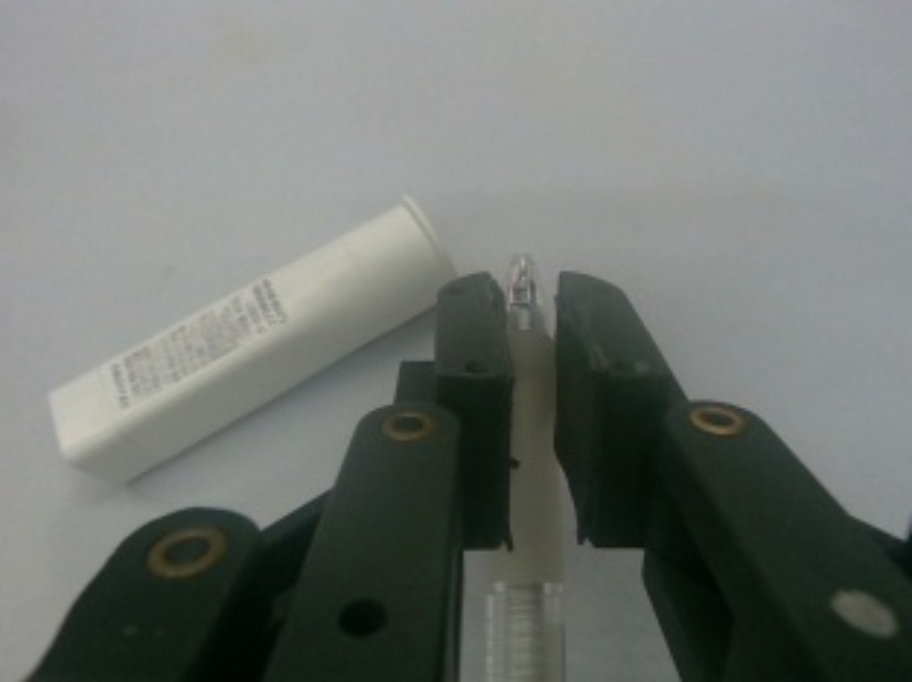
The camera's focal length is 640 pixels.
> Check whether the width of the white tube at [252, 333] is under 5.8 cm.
yes
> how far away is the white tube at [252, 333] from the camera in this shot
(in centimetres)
13.2 cm
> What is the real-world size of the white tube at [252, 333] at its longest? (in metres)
0.087 m
